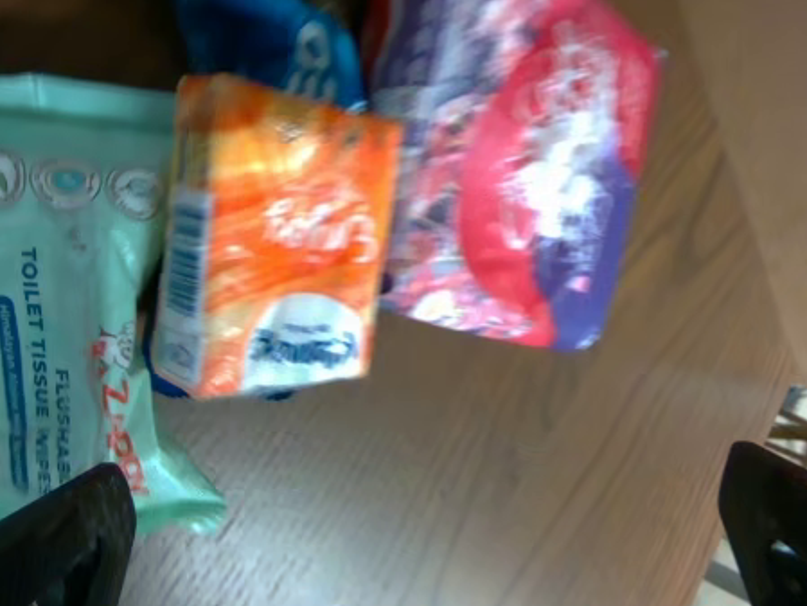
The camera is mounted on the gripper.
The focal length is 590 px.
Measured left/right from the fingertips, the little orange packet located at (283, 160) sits 1.2 inches to the left.
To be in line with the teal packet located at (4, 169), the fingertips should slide 3.6 inches to the left.
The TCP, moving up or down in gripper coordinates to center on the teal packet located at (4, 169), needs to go 1.7 inches up.
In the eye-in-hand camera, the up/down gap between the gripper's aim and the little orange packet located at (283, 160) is 1.7 inches up.
